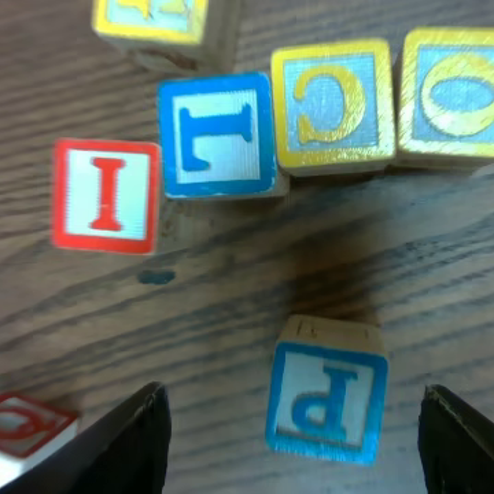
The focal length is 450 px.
1. TCP to the red-lettered cube at pixel (104, 195), side/vertical/depth components?
50 mm to the left, 34 mm up, 41 mm forward
